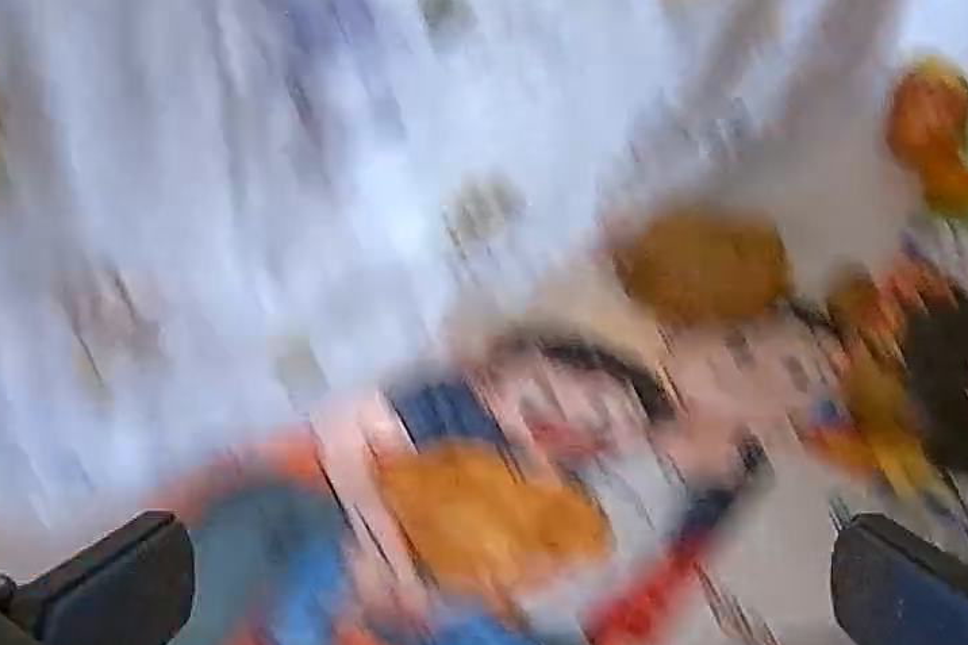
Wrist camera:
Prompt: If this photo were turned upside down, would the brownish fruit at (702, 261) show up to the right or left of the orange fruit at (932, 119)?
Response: right

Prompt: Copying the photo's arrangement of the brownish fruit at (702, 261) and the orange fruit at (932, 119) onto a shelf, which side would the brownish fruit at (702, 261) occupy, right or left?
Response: left

